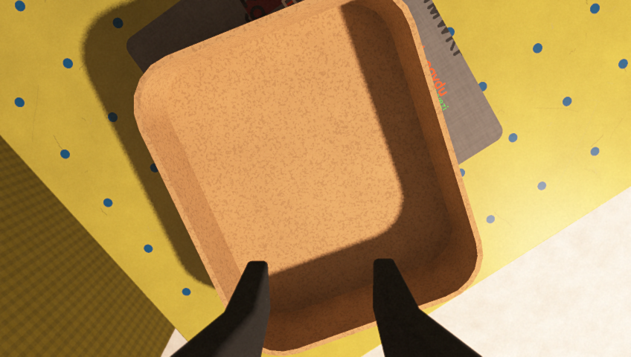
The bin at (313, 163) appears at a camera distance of 37.9 cm.
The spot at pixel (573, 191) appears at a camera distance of 39.6 cm.
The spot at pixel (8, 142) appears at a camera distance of 37.1 cm.
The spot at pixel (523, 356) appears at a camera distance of 134.9 cm.
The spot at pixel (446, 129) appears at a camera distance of 31.4 cm.
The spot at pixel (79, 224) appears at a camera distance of 86.6 cm.
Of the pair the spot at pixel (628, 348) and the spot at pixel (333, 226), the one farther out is the spot at pixel (628, 348).
